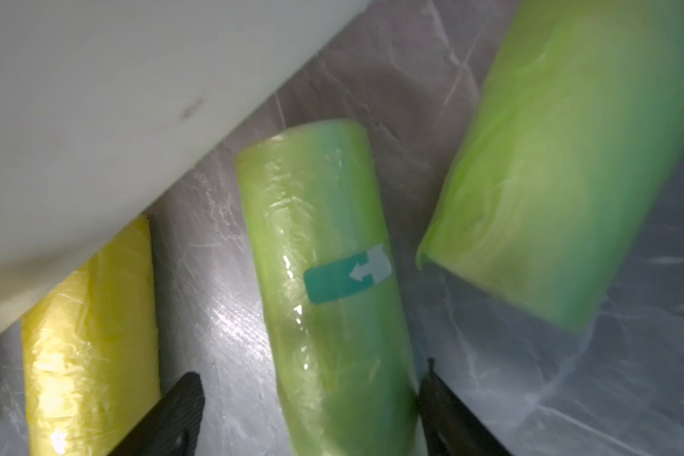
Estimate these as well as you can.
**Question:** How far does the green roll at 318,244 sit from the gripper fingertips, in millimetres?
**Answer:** 45 millimetres

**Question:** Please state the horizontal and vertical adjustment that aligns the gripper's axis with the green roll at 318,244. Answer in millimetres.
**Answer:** 2 millimetres to the right / 43 millimetres up

